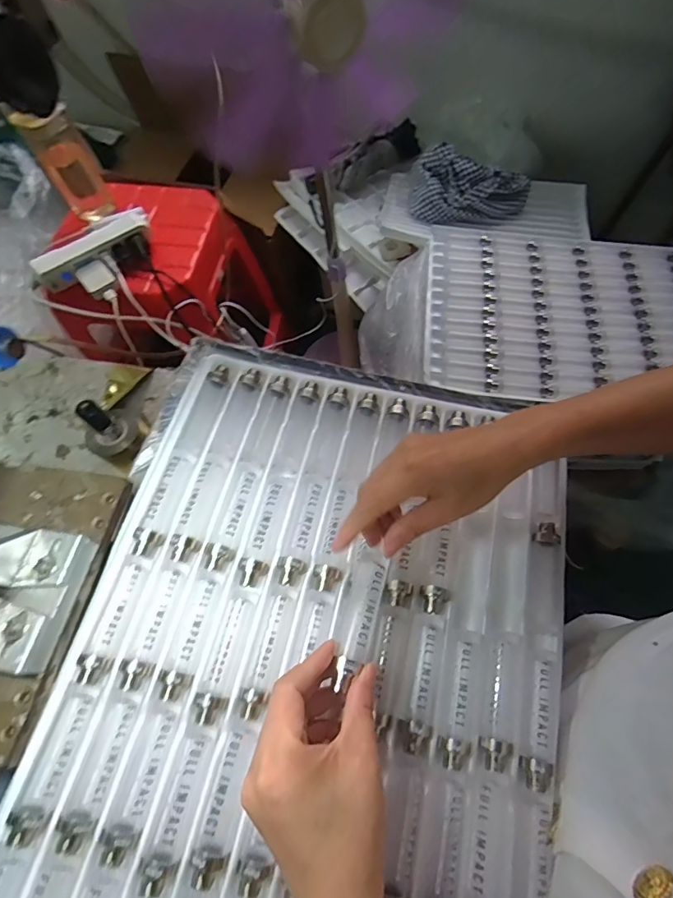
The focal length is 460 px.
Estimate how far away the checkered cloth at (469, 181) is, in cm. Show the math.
Edges: (412, 184), (530, 184)
True size ≈ 25.1 cm
Size in the image = 530 - 412 = 118 px
Depth = focal length × true size / size in the image = 460 × 25.1 / 118 = 97.8 cm
